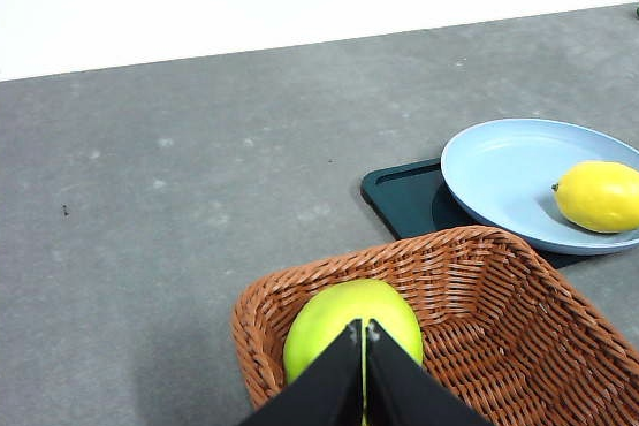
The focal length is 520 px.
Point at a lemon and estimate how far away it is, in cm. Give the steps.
Position in the image: (605, 196)
Edges: (606, 161), (606, 231)
Apparent size = 231 − 161 = 70 px
Physical size ≈ 5.8 cm
Distance from the camera = focal length × physical size ÷ apparent size = 520 × 5.8 ÷ 70 = 43.1 cm
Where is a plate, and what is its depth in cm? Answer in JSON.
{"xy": [500, 166], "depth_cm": 51.9}
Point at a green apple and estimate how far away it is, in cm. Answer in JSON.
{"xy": [367, 298], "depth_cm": 27.5}
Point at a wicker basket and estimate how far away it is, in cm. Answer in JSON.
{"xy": [518, 344], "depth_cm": 33.4}
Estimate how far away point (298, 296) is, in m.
0.32
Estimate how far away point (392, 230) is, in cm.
44.4
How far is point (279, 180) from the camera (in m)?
0.50
